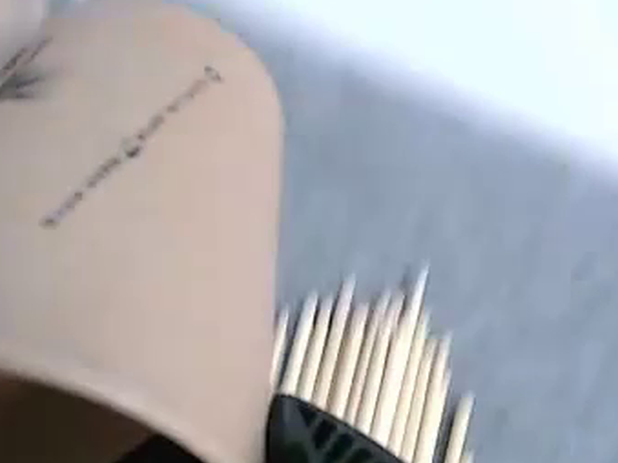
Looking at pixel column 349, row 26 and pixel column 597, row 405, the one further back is pixel column 349, row 26.
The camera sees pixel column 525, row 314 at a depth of three hundred sixty-seven millimetres.
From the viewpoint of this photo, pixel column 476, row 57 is four hundred seven millimetres away.
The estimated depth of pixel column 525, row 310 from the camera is three hundred sixty-eight millimetres.
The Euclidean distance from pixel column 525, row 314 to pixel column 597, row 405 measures forty-nine millimetres.
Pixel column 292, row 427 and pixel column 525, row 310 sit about two hundred seventy millimetres from each other.
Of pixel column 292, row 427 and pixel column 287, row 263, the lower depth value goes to pixel column 292, row 427.
